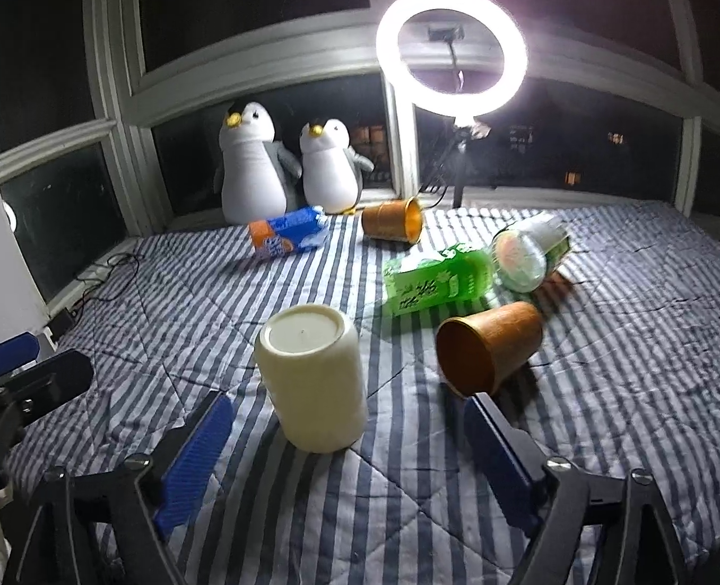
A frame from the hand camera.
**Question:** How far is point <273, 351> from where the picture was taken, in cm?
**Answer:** 19.9 cm.

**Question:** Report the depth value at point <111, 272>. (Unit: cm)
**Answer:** 62.5 cm.

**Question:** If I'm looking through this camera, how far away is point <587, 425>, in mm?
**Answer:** 215 mm.

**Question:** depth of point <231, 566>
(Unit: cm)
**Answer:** 15.3 cm.

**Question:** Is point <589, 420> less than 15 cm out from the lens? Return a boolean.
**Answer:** False

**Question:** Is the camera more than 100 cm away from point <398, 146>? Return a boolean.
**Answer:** False

